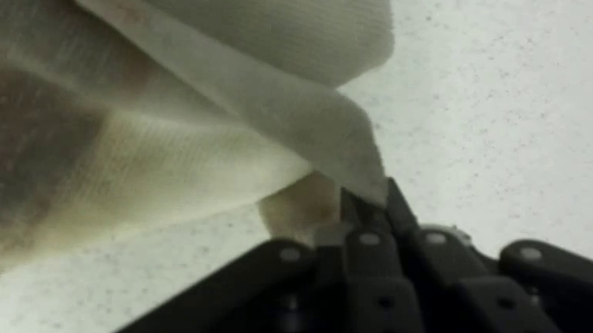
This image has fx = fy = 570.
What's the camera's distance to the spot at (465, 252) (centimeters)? 12.7 cm.
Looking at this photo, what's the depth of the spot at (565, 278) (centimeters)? 11.6 cm.
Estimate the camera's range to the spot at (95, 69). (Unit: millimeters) 162 mm.
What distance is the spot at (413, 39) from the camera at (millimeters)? 246 mm.
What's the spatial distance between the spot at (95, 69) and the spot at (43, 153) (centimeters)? 3.0 cm.
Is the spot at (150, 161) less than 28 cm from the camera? Yes.
